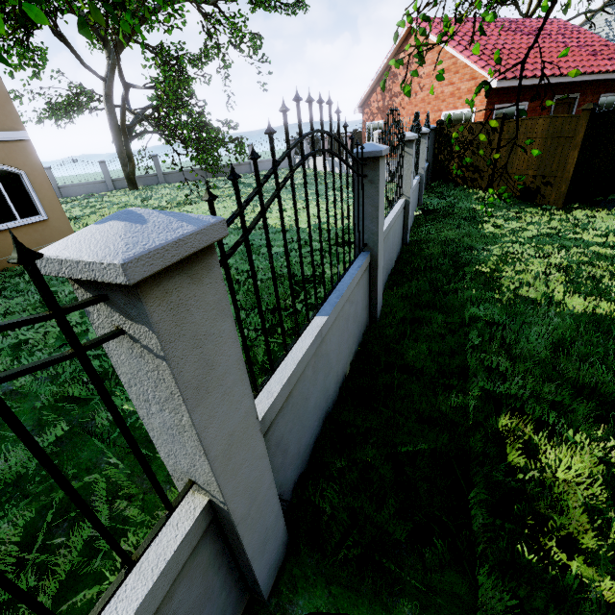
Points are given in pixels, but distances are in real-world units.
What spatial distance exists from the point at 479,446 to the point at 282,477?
6.11ft

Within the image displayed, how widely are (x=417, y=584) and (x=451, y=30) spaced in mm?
5220

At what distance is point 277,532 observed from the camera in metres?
2.17

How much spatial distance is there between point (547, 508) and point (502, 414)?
0.87 meters

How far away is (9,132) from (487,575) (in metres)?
13.0

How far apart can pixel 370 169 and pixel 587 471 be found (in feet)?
12.1

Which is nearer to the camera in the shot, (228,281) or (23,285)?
(228,281)

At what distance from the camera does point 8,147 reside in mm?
8383

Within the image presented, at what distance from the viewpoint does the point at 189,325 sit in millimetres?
1163

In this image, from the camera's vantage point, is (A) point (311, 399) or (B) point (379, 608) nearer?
(B) point (379, 608)

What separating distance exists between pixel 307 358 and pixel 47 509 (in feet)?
9.01

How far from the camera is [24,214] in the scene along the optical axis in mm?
8898

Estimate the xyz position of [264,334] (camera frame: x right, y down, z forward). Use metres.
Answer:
(-0.28, 0.18, 2.05)

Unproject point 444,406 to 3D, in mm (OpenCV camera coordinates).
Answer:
(1495, 1086, 3357)

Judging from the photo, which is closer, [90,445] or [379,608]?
[379,608]

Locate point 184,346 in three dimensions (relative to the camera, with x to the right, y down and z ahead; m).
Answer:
(-0.46, 0.15, 1.15)

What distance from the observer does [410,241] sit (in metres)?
8.22

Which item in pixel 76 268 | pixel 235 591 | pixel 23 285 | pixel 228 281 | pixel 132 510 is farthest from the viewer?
pixel 23 285

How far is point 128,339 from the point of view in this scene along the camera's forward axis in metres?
1.12

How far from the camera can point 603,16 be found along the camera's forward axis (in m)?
24.5

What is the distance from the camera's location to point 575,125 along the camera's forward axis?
8.34 meters

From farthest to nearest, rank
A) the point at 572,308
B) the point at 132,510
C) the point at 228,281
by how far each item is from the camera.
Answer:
the point at 572,308 → the point at 132,510 → the point at 228,281

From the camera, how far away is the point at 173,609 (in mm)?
1445
